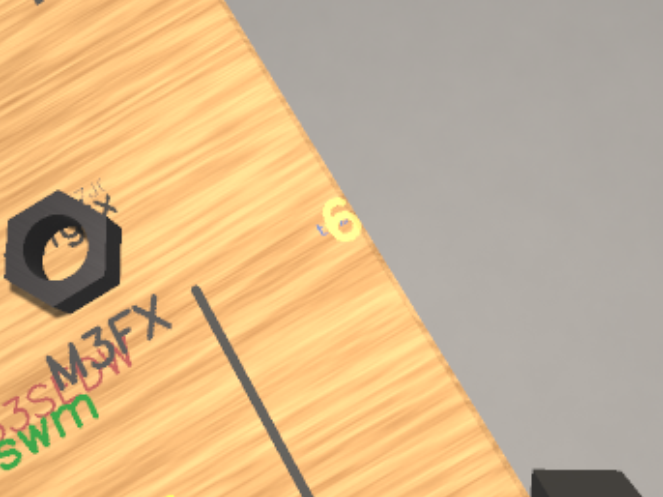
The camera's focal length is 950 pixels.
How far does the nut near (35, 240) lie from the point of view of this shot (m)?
The depth is 0.295 metres.
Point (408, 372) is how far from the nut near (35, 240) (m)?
It's about 0.123 metres.
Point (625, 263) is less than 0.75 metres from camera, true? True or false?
false
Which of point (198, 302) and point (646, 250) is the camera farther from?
The more distant is point (646, 250).
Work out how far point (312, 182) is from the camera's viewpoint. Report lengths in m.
Its depth is about 0.302 metres.
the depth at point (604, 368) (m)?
Depth: 1.189 metres.
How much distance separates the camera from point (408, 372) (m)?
Its depth is about 0.289 metres.
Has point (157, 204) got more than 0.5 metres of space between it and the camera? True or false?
false
